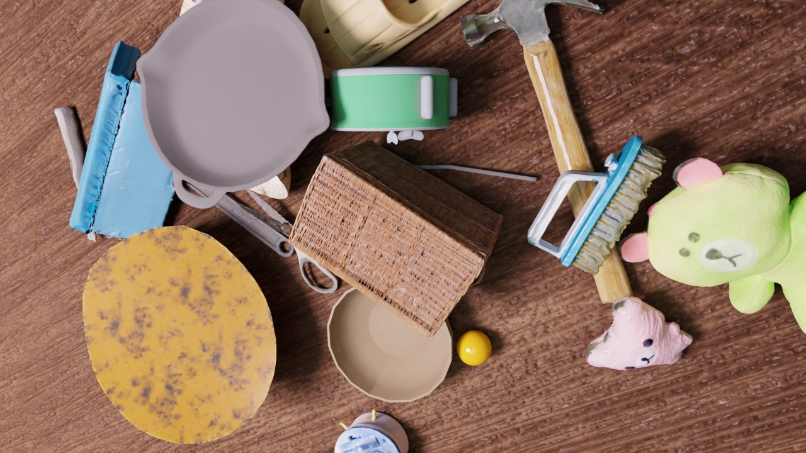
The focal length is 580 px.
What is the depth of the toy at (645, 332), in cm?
60.1
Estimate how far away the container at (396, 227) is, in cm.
61.3
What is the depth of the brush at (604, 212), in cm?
55.3
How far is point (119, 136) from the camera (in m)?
0.674
